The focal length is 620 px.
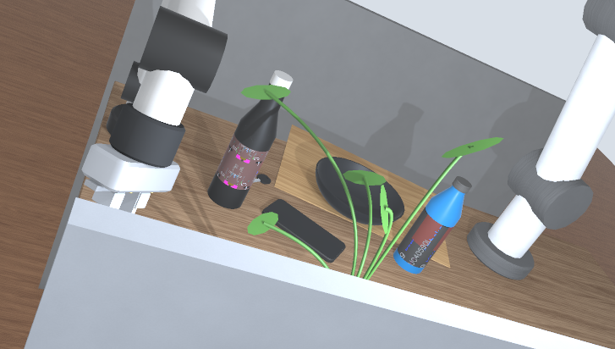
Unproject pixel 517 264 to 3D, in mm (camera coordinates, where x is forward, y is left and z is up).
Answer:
(1219, -414, -178)

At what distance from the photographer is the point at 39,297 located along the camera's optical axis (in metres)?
1.842

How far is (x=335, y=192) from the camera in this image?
118.5 cm

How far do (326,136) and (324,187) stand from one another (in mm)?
619

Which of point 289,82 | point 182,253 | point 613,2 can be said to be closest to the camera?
point 182,253

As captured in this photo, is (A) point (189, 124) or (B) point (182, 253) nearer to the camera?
(B) point (182, 253)

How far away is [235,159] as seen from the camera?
95.1 centimetres

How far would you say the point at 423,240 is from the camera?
3.451 ft

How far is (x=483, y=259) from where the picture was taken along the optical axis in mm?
1230

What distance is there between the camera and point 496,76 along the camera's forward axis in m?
1.662

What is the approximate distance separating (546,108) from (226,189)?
1122 millimetres

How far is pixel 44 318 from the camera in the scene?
30.4cm

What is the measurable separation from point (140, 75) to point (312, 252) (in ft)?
1.494

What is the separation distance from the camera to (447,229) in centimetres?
104.0

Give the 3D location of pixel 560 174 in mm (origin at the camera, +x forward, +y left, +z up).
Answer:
(1136, -465, 1)

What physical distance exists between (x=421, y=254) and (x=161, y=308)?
0.803 m

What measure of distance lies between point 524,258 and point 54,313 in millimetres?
1114

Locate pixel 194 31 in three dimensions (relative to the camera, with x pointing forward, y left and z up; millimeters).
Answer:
(597, 108, 136)

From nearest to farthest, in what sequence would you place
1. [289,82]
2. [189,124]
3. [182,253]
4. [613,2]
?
[182,253], [289,82], [613,2], [189,124]

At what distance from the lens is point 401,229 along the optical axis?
644 millimetres

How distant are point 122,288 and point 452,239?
1038 mm

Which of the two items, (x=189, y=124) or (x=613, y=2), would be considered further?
(x=189, y=124)
